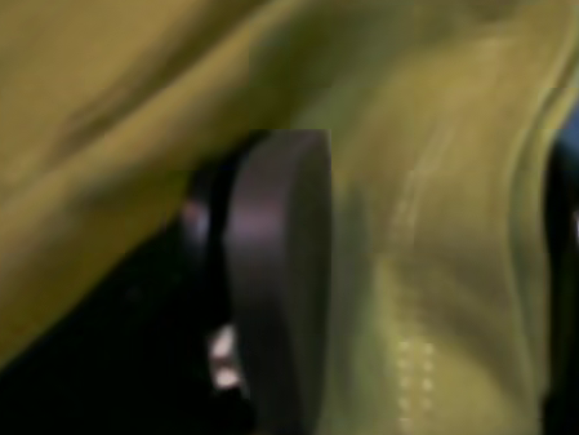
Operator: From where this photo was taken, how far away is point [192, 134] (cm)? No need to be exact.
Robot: Close to 12 cm.
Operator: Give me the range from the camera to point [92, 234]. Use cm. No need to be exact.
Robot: It's roughly 14 cm from the lens.
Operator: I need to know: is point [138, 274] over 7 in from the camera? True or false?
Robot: false
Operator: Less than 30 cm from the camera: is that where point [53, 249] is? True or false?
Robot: true
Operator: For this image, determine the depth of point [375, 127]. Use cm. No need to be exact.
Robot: Around 11 cm.
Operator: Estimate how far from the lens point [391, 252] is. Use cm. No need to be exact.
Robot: Roughly 10 cm from the viewpoint.
